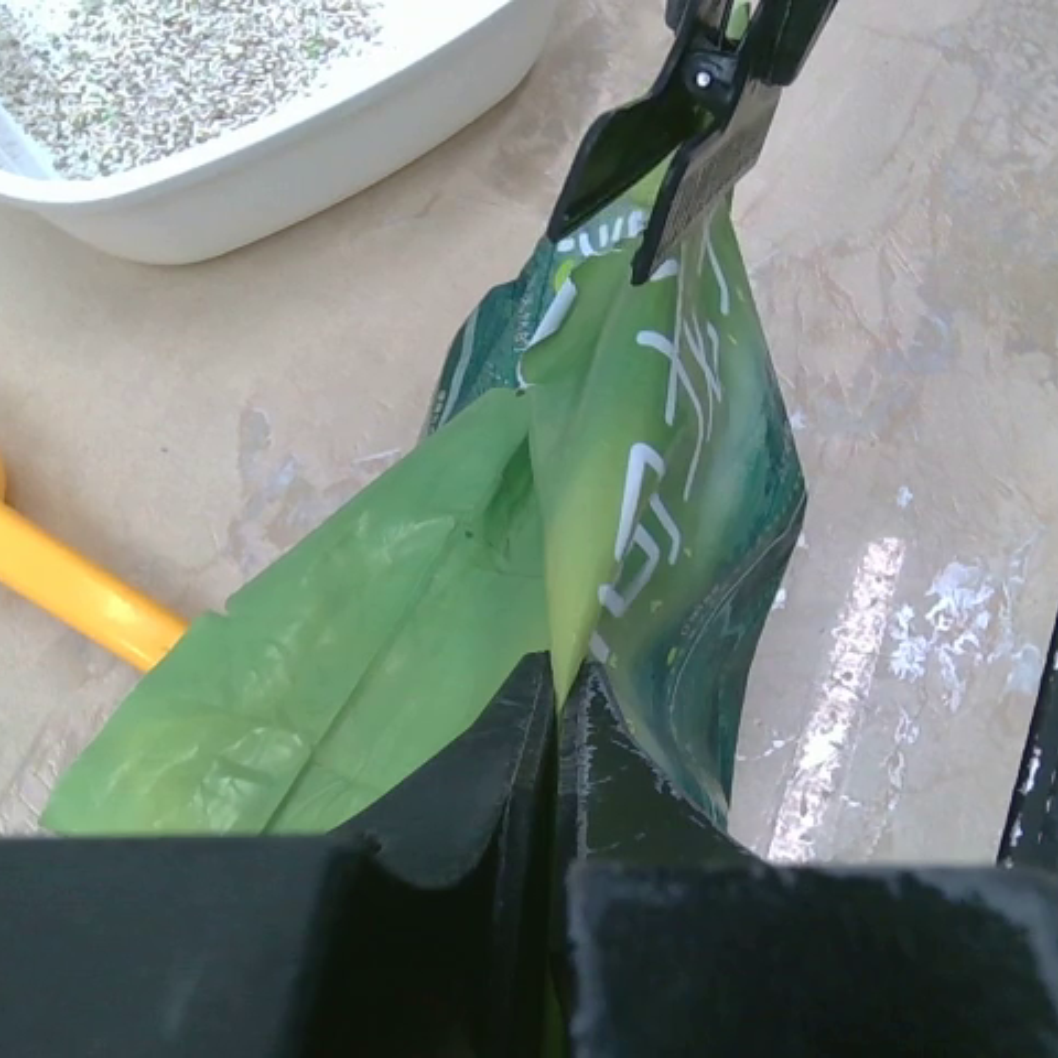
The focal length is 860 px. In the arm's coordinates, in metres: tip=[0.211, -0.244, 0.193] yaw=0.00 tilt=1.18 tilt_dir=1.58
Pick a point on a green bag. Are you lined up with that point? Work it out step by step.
Green bag: at (600, 497)
Where the gripper would land if lowered straight down: (563, 677)
Gap right in the picture ≈ 0.007 m
Gap up in the picture ≈ 0.027 m
Picture right, in the arm's axes = (cos(yaw), sin(yaw)) = (cos(0.00), sin(0.00)) = (1.000, 0.000)
Picture up, in the arm's axes = (-sin(yaw), cos(yaw)) = (0.000, 1.000)
Move = gap right * picture right + gap up * picture up = 0.007 * (1.000, 0.000) + 0.027 * (0.000, 1.000) = (0.007, 0.027) m
Goal = tip + move = (0.211, -0.244) + (0.007, 0.027) = (0.218, -0.217) m
Length of the move = sqrt(0.007^2 + 0.027^2) = 0.028 m
Lined up (within 0.02 m)? 0.028 >= 0.02, so no
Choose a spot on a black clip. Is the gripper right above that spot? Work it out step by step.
Black clip: at (713, 100)
Where the gripper would land if lowered straight down: (563, 677)
Gap right in the picture ≈ 0.027 m
Gap up in the picture ≈ 0.099 m
Picture right, in the arm's axes = (cos(yaw), sin(yaw)) = (cos(0.00), sin(0.00)) = (1.000, 0.000)
Picture up, in the arm's axes = (-sin(yaw), cos(yaw)) = (0.000, 1.000)
Move = gap right * picture right + gap up * picture up = 0.027 * (1.000, 0.000) + 0.099 * (0.000, 1.000) = (0.027, 0.099) m
Goal = tip + move = (0.211, -0.244) + (0.027, 0.099) = (0.238, -0.145) m
Length of the move = sqrt(0.027^2 + 0.099^2) = 0.103 m
Lined up (within 0.02 m)? 0.103 >= 0.02, so no
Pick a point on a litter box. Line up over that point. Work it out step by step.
Litter box: at (452, 56)
Where the gripper would land if lowered straight down: (563, 677)
Gap right in the picture ≈ -0.053 m
Gap up in the picture ≈ 0.256 m
Picture right, in the arm's axes = (cos(yaw), sin(yaw)) = (cos(0.00), sin(0.00)) = (1.000, 0.000)
Picture up, in the arm's axes = (-sin(yaw), cos(yaw)) = (0.000, 1.000)
Move = gap right * picture right + gap up * picture up = -0.053 * (1.000, 0.000) + 0.256 * (0.000, 1.000) = (-0.053, 0.256) m
Goal = tip + move = (0.211, -0.244) + (-0.053, 0.256) = (0.158, 0.012) m
Length of the move = sqrt((-0.053)^2 + 0.256^2) = 0.261 m
Lined up before moving (within 0.02 m)? 0.261 >= 0.02, so no
